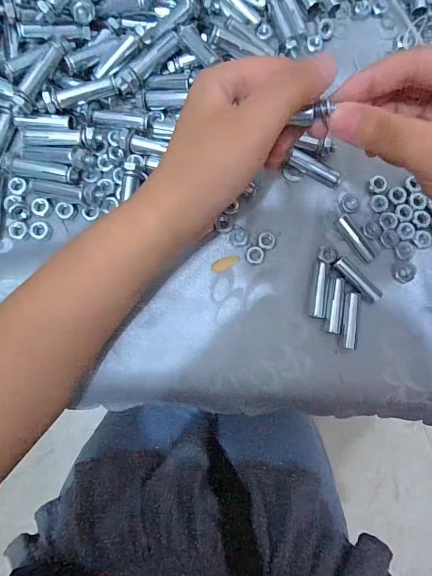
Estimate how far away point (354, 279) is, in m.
0.260
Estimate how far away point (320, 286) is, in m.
0.258
